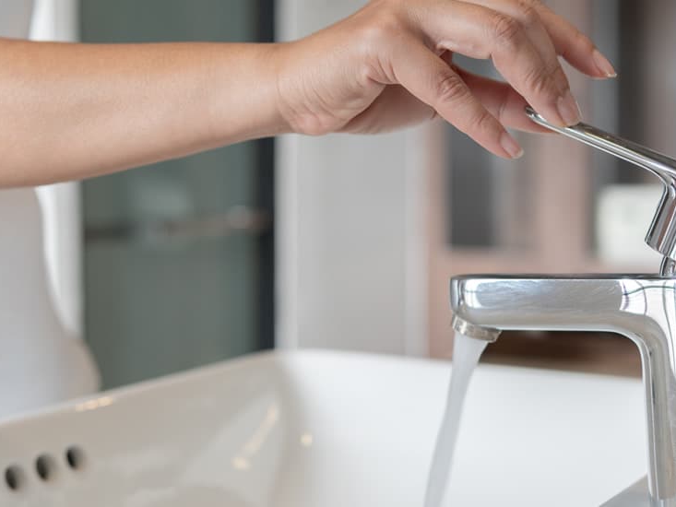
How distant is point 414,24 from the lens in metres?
0.40

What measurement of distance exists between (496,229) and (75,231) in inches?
37.7

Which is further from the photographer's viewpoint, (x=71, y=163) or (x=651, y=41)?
(x=651, y=41)

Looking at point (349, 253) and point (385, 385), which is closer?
point (385, 385)

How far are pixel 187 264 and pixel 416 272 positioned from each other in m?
0.55

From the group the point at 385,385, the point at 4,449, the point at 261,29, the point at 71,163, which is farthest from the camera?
the point at 261,29

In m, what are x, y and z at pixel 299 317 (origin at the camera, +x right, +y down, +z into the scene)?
(-0.09, 0.16, 2.45)

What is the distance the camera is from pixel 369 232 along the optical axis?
8.15ft

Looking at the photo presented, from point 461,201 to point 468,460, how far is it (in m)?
1.73

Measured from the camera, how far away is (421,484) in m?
0.63

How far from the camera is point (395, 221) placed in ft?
8.03

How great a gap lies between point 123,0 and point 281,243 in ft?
2.34

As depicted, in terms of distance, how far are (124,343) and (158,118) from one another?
1.66 m

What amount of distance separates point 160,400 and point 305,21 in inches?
73.0

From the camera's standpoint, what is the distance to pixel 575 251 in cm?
218

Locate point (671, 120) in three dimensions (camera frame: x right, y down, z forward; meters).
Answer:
(0.67, -0.27, 2.03)

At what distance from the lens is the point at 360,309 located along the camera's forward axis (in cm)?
252

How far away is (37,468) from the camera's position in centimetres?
55

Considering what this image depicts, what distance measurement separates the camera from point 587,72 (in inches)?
17.8

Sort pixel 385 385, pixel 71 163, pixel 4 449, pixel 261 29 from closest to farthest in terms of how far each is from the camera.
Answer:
1. pixel 71 163
2. pixel 4 449
3. pixel 385 385
4. pixel 261 29

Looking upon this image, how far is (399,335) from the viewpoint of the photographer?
2.50 metres

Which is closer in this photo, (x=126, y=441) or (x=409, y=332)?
(x=126, y=441)

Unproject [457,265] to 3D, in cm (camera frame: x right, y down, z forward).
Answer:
(28, 3, 235)
